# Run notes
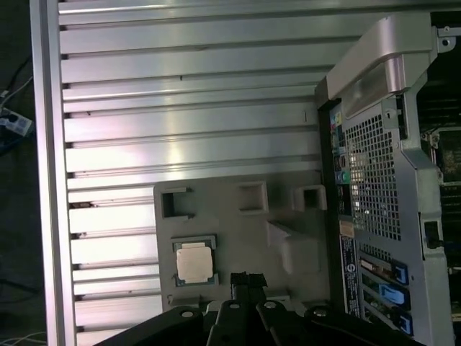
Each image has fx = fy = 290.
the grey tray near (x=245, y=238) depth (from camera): 36.6 cm
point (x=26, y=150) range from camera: 117.1 cm
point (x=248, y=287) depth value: 13.8 cm
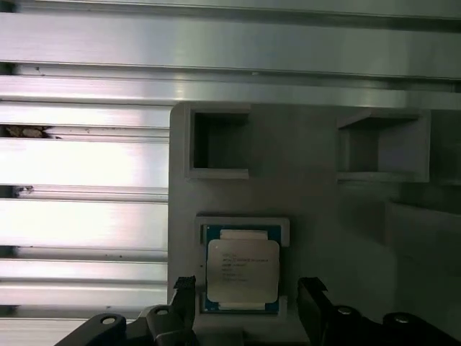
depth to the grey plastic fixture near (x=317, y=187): 18.3 cm
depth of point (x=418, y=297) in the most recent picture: 18.8 cm
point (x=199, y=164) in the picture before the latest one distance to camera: 37.5 cm
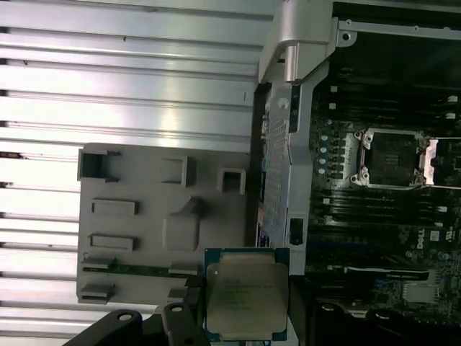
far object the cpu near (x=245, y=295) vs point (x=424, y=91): point (x=424, y=91)
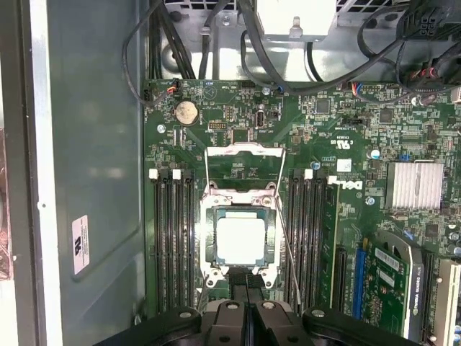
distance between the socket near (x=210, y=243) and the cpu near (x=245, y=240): 3.4 cm
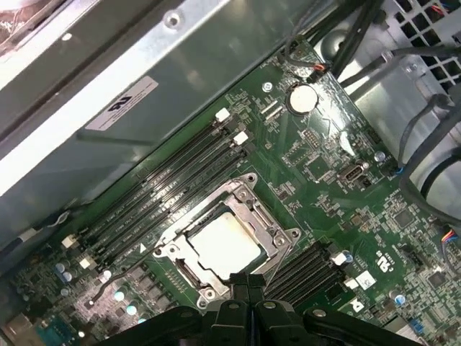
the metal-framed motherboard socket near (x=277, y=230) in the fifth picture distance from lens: 22.2 cm
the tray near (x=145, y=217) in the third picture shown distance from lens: 37.0 cm
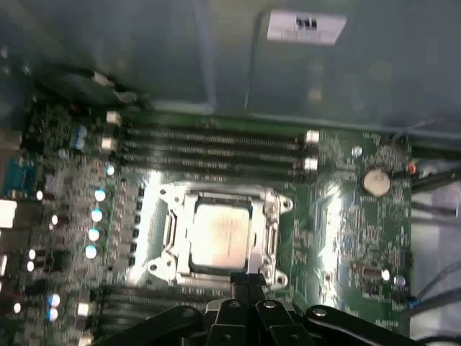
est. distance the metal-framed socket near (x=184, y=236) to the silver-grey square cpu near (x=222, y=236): 2.8 cm
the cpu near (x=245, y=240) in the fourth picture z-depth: 26.5 cm
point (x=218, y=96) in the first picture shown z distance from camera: 37.9 cm
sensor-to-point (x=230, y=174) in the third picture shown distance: 35.2 cm
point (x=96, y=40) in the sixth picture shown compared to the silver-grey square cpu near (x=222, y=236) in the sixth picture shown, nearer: point (x=96, y=40) in the sixth picture shown
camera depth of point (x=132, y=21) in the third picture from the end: 23.3 cm
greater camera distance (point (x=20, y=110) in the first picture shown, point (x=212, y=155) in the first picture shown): point (x=20, y=110) in the first picture shown
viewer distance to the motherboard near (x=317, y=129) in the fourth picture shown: 26.3 cm
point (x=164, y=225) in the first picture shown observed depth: 36.4 cm
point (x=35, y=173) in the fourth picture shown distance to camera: 11.8 cm
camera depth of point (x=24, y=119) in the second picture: 18.4 cm
